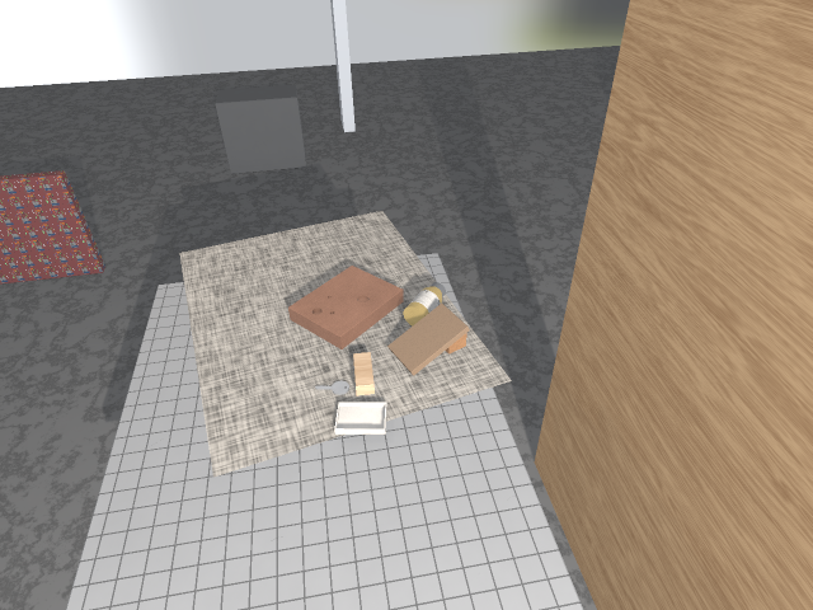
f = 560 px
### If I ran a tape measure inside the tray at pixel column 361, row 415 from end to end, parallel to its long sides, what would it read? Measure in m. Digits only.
0.066

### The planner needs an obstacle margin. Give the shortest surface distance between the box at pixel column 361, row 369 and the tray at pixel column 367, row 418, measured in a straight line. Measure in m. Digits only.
0.021

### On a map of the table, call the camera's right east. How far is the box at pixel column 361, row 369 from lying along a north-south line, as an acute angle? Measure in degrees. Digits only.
7

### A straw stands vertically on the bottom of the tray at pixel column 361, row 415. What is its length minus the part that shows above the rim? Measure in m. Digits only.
0.008

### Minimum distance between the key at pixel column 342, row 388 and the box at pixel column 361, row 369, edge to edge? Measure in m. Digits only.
0.010

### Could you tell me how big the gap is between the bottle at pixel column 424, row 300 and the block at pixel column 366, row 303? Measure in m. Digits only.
0.030

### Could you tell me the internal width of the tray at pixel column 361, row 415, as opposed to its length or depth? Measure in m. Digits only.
0.046

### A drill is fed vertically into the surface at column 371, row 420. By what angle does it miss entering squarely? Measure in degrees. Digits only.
0

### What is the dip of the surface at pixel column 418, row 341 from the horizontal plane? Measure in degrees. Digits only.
22

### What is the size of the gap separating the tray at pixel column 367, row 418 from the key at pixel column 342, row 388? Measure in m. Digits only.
0.023

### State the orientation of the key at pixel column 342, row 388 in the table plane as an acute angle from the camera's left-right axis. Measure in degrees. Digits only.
11

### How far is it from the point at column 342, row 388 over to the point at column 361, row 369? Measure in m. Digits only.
0.040

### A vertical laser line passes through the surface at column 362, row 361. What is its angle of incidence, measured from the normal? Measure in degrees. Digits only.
0

